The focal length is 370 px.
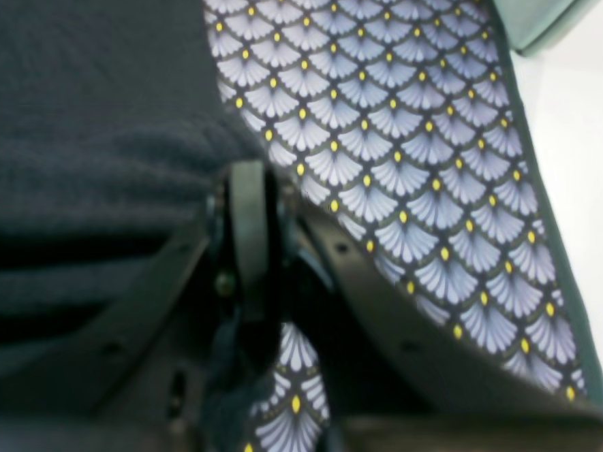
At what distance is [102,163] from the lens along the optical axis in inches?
7.22

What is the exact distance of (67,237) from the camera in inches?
5.93

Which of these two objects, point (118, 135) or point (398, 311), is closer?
point (398, 311)

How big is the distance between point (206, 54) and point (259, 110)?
52 mm

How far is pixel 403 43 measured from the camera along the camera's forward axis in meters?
0.27

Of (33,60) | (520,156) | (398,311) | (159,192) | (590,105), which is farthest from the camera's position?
(590,105)

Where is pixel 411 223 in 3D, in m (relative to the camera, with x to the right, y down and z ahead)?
(0.059, -0.001, 0.211)

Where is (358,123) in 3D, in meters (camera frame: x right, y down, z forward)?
(0.034, -0.063, 0.233)

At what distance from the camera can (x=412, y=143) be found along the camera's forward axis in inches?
9.13

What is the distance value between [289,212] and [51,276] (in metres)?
0.12

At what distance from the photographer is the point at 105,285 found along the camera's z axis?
15.0cm

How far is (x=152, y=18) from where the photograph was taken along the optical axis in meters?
0.23

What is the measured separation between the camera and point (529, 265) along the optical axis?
21.7 centimetres

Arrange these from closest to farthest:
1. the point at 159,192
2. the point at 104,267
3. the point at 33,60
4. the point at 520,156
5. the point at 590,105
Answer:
the point at 104,267 < the point at 159,192 < the point at 33,60 < the point at 520,156 < the point at 590,105

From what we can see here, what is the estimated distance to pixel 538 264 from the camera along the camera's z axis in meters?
0.22

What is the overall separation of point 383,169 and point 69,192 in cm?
16.9

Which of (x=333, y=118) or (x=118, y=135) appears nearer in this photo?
(x=118, y=135)

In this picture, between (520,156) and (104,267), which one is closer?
(104,267)

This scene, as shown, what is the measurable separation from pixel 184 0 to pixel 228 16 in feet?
0.10

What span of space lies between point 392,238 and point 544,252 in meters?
0.09

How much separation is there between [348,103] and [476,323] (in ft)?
0.47

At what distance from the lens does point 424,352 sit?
59 millimetres

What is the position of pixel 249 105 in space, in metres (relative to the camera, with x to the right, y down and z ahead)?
(-0.032, -0.072, 0.222)
